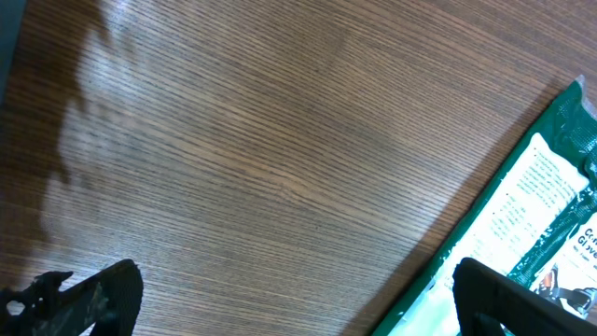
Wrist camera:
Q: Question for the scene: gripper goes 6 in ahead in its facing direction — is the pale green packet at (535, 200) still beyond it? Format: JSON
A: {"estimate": false}
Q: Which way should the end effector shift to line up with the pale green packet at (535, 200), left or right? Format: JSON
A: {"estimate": "right"}
